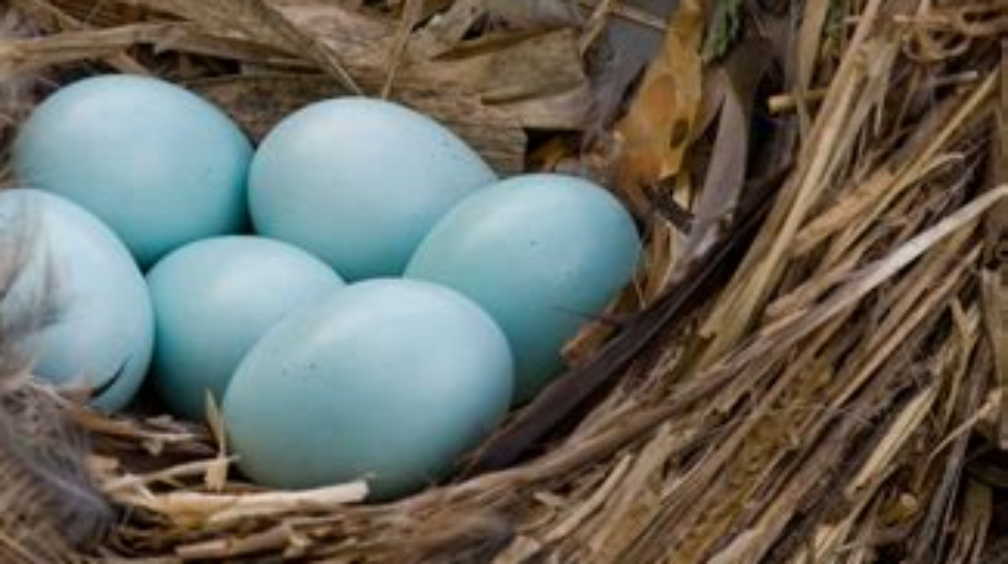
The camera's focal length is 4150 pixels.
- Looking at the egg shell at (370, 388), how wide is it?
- 21 mm
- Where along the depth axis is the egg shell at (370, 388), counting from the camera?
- 405 mm
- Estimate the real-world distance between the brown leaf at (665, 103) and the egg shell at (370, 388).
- 55 mm
